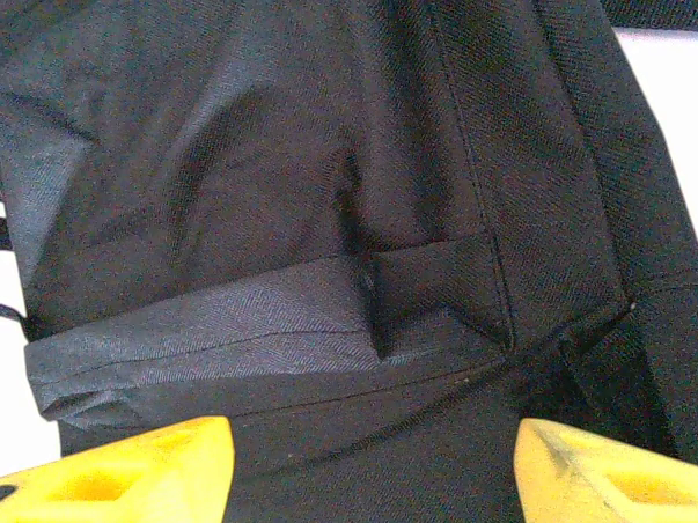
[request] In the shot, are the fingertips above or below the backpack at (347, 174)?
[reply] below
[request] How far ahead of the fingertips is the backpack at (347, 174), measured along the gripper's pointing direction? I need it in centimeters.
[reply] 10.5 cm
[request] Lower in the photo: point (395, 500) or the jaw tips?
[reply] point (395, 500)
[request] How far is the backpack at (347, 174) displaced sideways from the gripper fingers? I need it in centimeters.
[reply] 1.0 cm left
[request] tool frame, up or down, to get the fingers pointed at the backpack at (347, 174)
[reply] up
